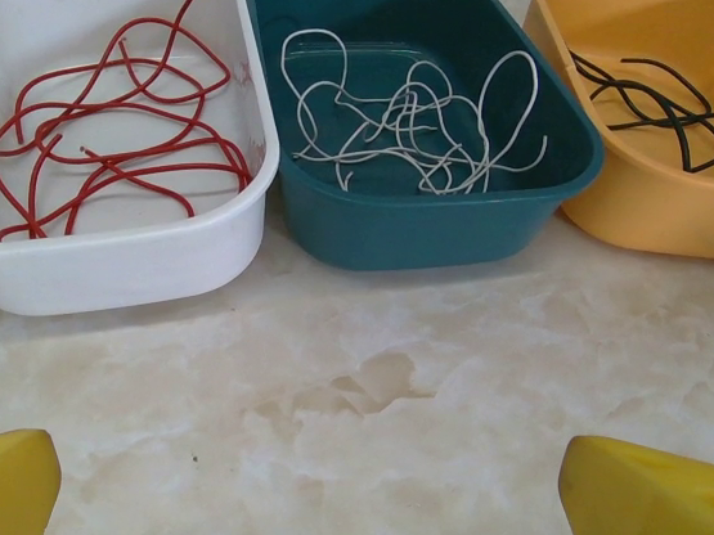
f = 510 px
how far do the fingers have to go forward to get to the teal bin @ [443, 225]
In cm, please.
around 14.5 centimetres
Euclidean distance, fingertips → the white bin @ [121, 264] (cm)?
around 13.4 centimetres
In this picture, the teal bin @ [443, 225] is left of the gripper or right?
right
